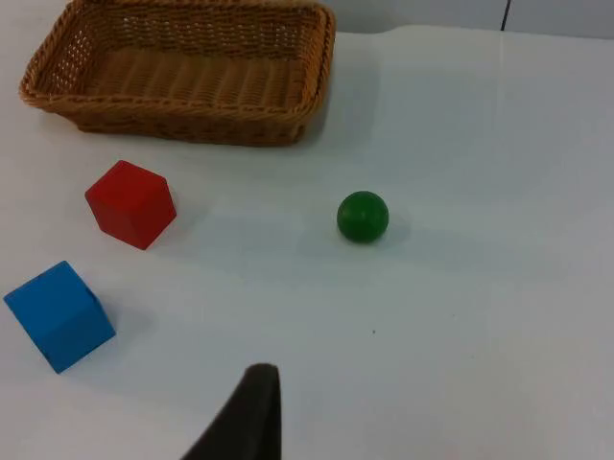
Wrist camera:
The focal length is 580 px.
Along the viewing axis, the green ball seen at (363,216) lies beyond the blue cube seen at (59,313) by 74 millimeters.
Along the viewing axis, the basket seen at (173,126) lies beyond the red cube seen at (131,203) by 104 millimeters.
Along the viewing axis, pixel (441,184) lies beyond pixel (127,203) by 77 millimeters.
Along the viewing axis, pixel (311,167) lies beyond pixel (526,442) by 181 millimeters.
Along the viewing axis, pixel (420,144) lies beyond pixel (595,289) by 120 millimeters.
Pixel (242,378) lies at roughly 426 millimeters from the camera.
